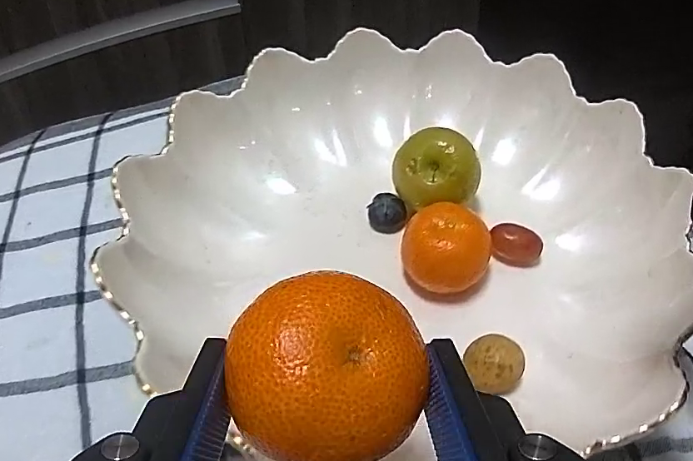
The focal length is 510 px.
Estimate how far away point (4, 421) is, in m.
0.21
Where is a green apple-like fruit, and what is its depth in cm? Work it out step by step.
Pixel: (437, 167)
Opposite edges: (392, 173), (479, 160)
Size in the image = √((479 − 392)² + (173 − 160)²) = 88 px
Actual size ≈ 4.6 cm
Distance = focal length × actual size ÷ size in the image = 510 × 4.6 ÷ 88 = 26.7 cm
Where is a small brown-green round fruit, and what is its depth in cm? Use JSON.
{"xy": [492, 359], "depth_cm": 19.8}
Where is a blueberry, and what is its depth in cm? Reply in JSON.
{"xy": [386, 212], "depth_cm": 27.4}
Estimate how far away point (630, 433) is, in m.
0.14
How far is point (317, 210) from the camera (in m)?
0.30
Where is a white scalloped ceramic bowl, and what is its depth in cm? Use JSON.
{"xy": [261, 185], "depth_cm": 30.0}
